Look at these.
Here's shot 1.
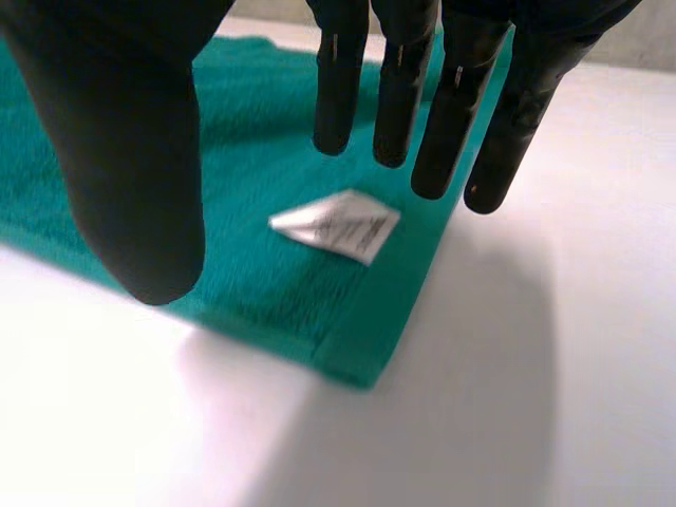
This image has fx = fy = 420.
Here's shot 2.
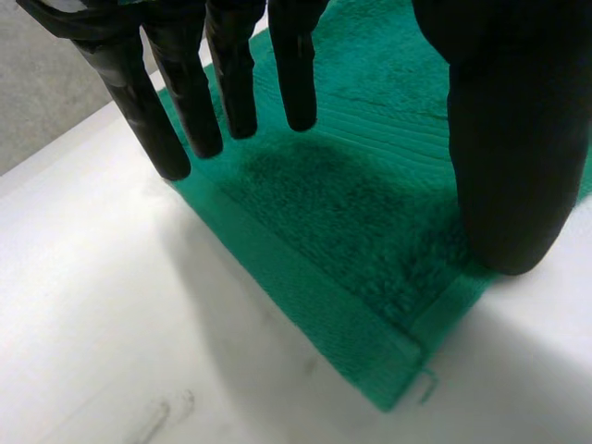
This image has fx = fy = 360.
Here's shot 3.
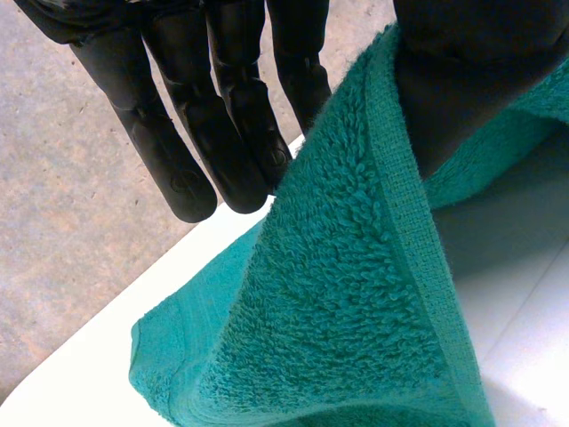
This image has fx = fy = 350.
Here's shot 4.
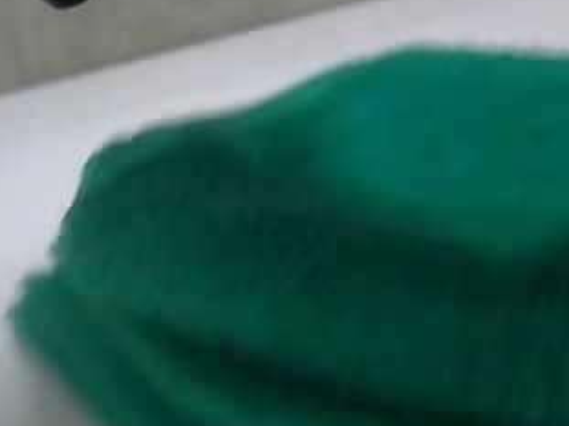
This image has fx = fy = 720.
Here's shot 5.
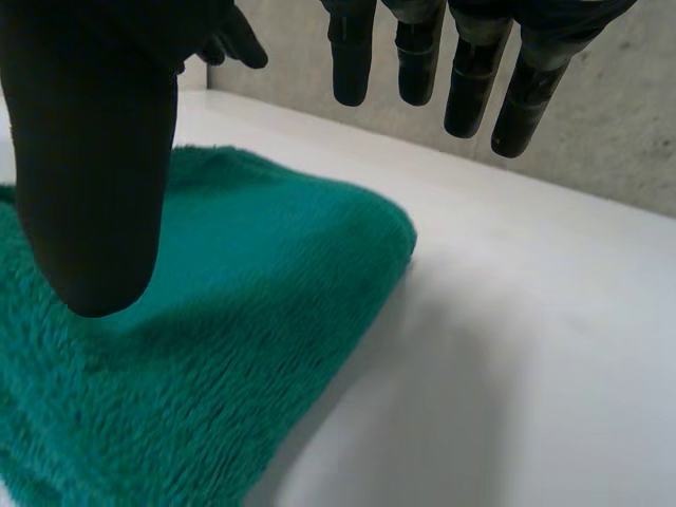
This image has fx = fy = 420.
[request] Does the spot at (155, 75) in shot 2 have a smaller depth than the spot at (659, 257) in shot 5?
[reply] No
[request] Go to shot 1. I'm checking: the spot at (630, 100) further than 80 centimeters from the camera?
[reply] No
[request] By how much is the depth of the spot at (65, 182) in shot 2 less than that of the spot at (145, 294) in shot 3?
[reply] 11 centimeters
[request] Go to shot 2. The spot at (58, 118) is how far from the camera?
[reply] Approx. 54 centimeters
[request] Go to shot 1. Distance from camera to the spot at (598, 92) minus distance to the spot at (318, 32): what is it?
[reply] Approx. -18 centimeters
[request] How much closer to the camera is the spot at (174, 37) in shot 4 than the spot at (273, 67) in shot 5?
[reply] 14 centimeters
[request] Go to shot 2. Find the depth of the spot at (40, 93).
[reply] Approx. 52 centimeters
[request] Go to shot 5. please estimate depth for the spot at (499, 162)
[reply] Approx. 58 centimeters
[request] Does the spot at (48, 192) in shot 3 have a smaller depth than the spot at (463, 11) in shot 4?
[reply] Yes
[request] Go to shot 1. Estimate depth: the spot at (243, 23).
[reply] Approx. 71 centimeters
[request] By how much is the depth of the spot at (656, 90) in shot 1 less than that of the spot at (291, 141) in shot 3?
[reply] 21 centimeters
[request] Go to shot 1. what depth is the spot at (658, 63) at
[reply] Approx. 53 centimeters
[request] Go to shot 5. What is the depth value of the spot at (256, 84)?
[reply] Approx. 79 centimeters
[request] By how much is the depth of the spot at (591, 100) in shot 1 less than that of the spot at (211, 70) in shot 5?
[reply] 38 centimeters
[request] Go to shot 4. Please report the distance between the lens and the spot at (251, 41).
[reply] Approx. 62 centimeters
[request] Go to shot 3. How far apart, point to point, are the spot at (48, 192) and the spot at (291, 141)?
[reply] Approx. 43 centimeters
